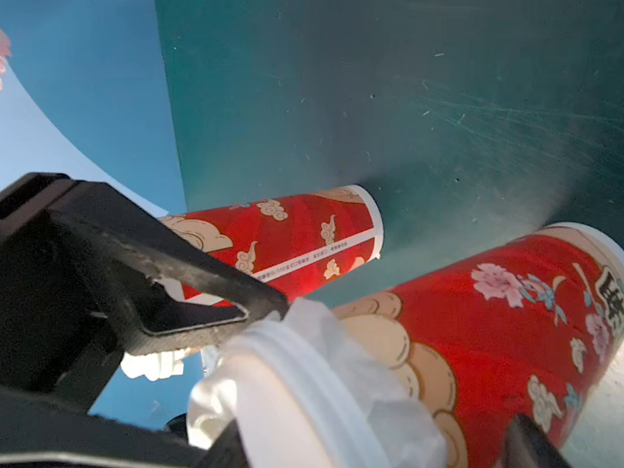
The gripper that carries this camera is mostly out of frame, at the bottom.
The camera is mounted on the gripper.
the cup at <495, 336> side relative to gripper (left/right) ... right
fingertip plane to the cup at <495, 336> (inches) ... 1.1
